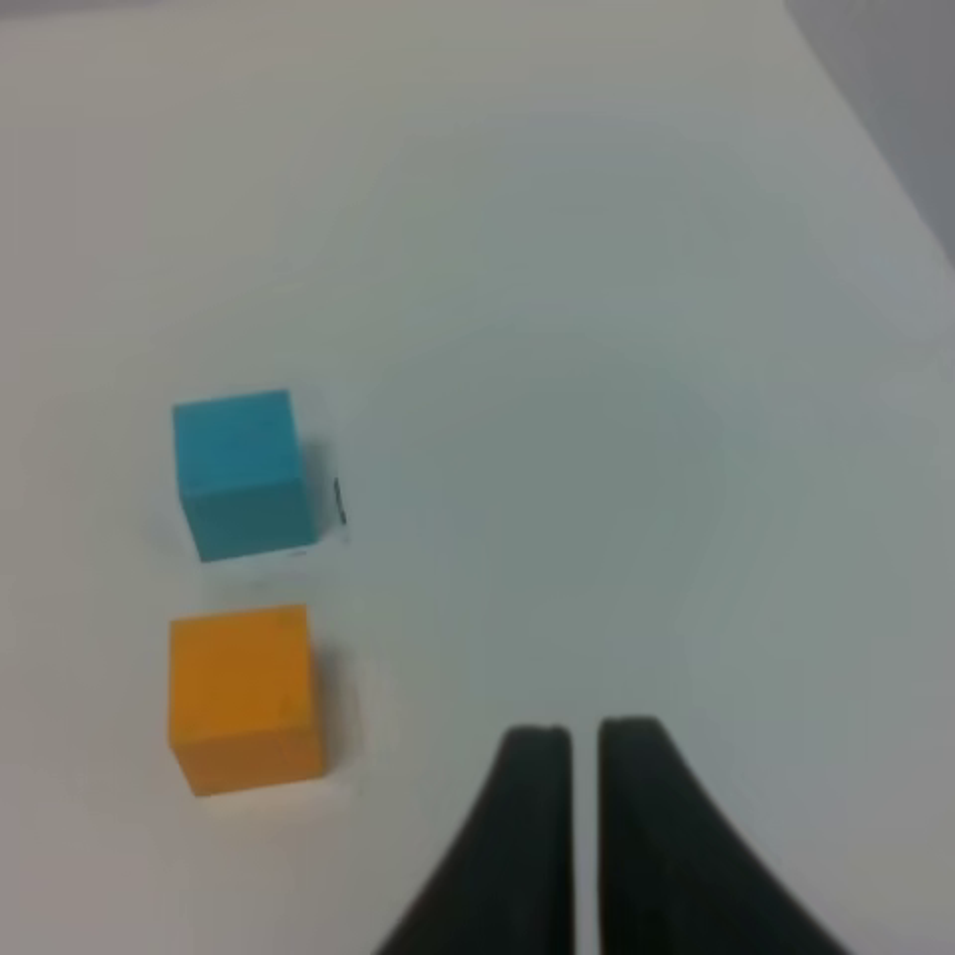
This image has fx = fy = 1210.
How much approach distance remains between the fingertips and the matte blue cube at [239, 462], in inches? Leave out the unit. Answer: 11.0
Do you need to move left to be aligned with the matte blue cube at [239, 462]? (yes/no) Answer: Yes.
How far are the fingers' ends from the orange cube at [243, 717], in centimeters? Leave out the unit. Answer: 24.9
